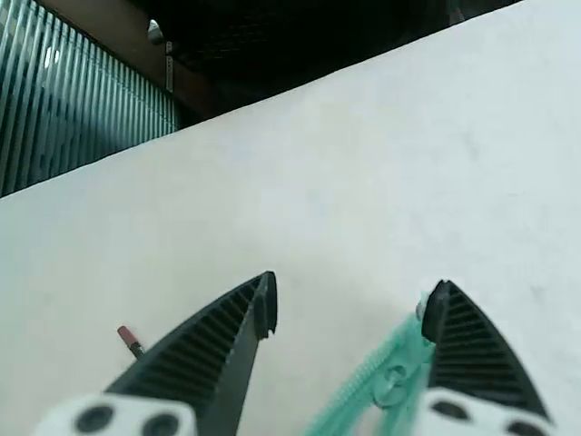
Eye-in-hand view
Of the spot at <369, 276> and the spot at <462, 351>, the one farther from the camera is the spot at <369, 276>.
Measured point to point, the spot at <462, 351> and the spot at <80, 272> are 43 centimetres apart.
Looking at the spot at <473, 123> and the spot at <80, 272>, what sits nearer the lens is the spot at <473, 123>.
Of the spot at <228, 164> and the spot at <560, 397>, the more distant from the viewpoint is the spot at <228, 164>.
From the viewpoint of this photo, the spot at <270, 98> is 41 centimetres away.
